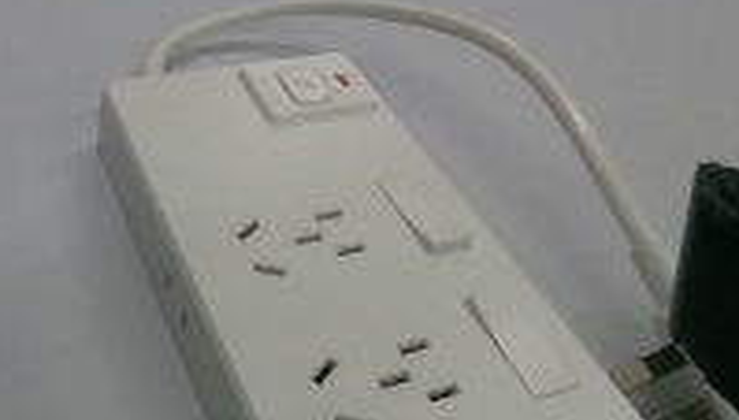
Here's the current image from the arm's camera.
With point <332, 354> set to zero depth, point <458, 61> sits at 0.150 m.
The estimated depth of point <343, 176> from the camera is 0.231 m.
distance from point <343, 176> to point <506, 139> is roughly 0.095 m
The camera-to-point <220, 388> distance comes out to 0.181 m.
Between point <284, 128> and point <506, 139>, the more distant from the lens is point <506, 139>.
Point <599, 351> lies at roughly 0.242 m from the camera.
